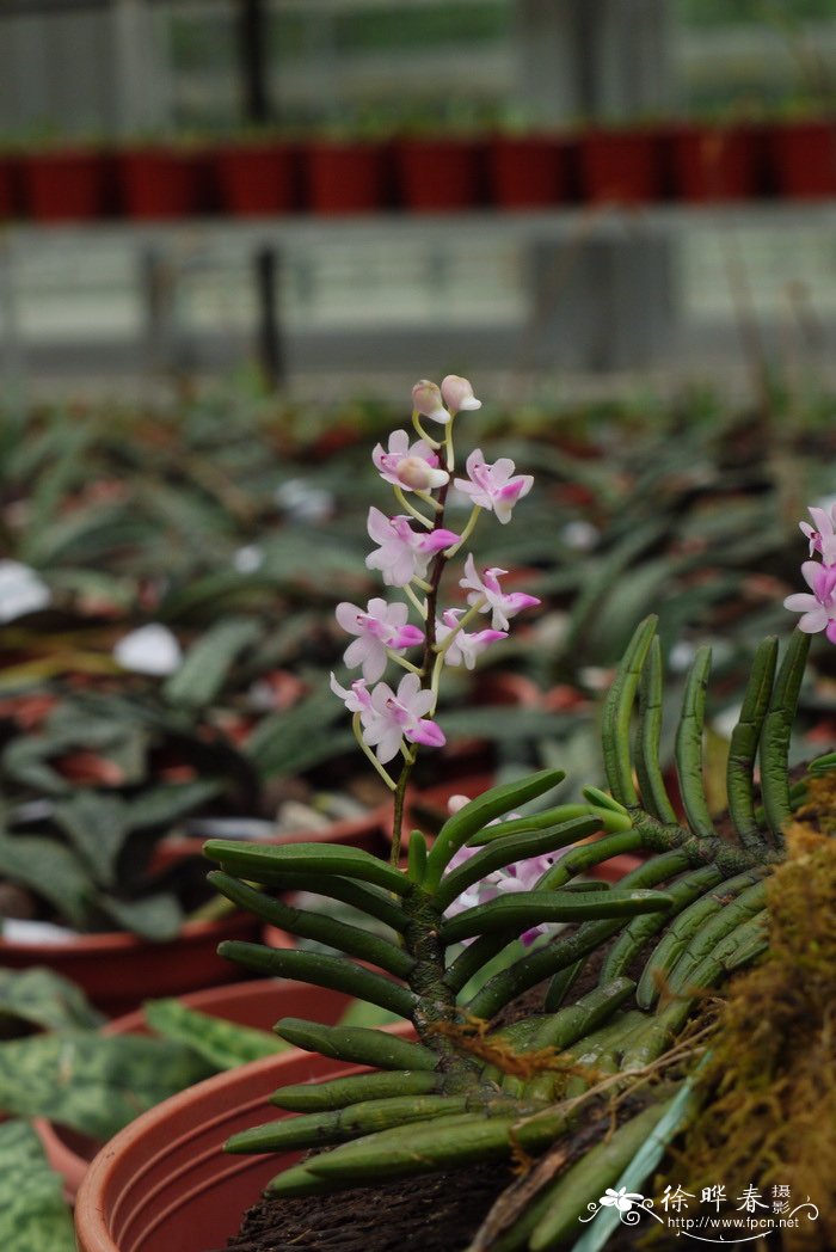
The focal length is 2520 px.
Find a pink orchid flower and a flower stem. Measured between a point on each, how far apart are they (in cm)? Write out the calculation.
Pink orchid flower: at (499, 883), depth ≈ 67.8 cm
Flower stem: at (370, 754), depth ≈ 64.3 cm
Offset across the image ≈ 5.0 cm
Depth offset = 67.8 - 64.3 = 3.5 cm
Distance = sqrt(offset across the image^2 + depth offset^2) = sqrt(5.0^2 + 3.5^2) = 6.1 cm
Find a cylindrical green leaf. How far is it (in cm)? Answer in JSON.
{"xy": [342, 1123], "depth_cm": 61.3}
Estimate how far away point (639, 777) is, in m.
0.70
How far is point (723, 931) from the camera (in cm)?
64.2
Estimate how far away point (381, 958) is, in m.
0.66
